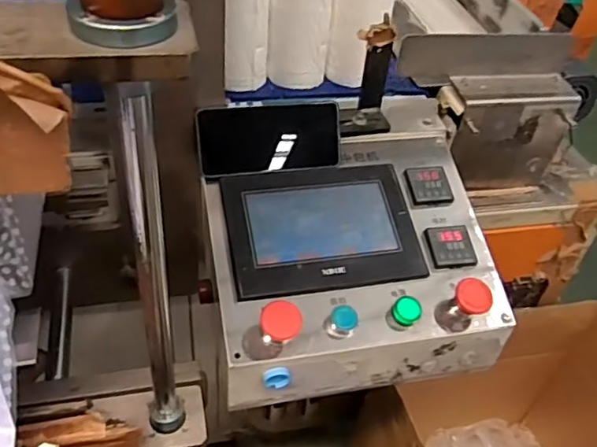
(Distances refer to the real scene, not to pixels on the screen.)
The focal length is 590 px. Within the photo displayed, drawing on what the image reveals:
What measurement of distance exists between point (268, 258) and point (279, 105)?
0.566 ft

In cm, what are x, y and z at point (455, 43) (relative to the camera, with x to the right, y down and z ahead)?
(21.2, -24.2, 79.6)

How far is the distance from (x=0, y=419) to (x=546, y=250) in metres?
0.854

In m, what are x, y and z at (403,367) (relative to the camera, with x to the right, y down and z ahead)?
(0.113, 0.154, 0.634)

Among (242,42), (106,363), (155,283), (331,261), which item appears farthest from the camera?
(106,363)

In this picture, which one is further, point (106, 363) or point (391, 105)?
point (106, 363)

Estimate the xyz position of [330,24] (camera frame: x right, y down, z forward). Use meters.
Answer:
(0.041, -0.256, 0.761)

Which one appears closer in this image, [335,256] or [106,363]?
[335,256]

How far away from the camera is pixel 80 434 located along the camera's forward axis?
49.9cm

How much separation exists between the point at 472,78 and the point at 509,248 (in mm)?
318

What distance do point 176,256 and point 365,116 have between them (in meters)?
0.313

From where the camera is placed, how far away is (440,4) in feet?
3.646

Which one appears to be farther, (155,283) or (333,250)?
(333,250)

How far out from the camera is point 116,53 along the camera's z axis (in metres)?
0.281

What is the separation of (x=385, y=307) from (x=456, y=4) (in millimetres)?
712

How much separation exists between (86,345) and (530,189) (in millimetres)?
706

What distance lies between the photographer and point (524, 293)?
1056mm

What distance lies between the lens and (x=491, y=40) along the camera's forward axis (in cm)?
81.0

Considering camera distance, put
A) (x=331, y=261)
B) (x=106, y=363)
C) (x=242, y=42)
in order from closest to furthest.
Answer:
(x=331, y=261), (x=242, y=42), (x=106, y=363)

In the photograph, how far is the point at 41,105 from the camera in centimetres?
27.3

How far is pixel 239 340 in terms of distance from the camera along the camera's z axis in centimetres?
57.5

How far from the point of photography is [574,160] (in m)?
0.980

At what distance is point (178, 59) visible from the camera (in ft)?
0.950
